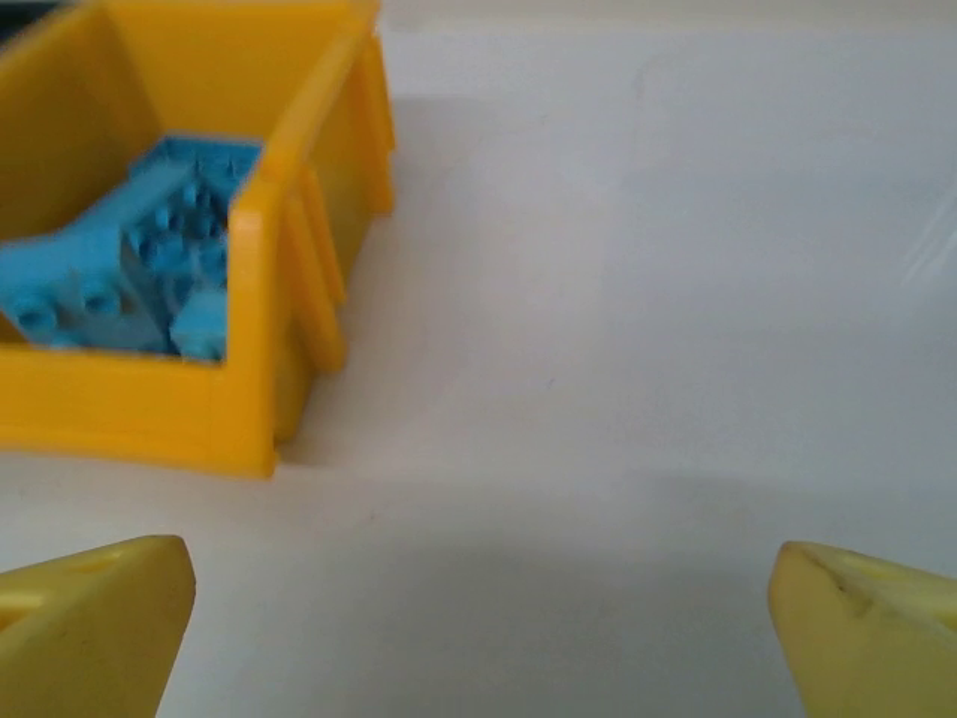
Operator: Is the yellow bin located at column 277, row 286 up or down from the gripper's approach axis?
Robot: You'd move up.
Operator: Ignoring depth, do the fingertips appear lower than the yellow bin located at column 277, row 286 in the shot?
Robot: Yes.
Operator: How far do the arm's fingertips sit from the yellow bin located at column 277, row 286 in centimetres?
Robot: Something like 9.0 cm.
